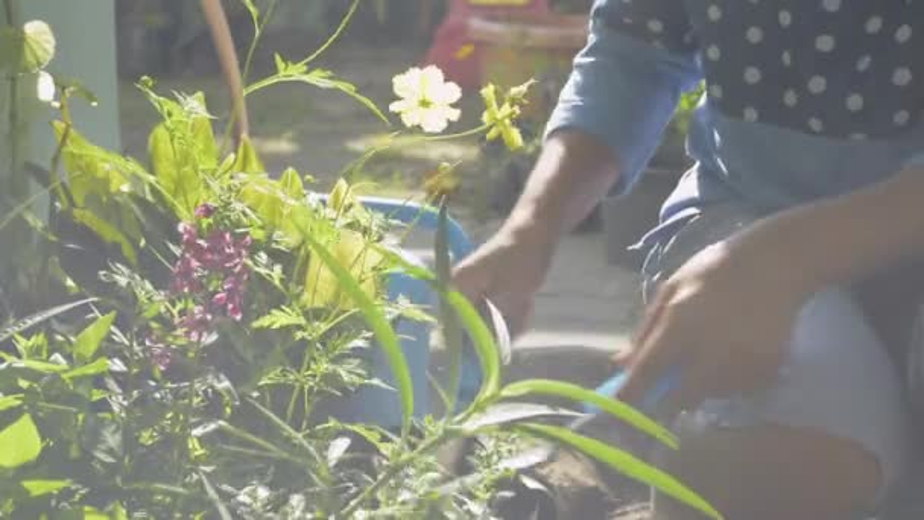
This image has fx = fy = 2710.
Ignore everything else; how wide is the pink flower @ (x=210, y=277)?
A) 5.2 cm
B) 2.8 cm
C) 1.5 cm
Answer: A)
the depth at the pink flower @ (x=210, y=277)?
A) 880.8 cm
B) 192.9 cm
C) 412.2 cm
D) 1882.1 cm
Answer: B)
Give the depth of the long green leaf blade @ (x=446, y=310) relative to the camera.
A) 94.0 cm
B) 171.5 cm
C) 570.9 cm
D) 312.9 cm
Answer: B)
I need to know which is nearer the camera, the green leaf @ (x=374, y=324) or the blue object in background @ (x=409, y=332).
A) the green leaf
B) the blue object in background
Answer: A)
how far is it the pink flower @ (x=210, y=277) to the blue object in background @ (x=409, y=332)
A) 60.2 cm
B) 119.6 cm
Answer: A)
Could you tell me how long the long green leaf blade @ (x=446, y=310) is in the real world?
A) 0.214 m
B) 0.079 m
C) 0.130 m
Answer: C)
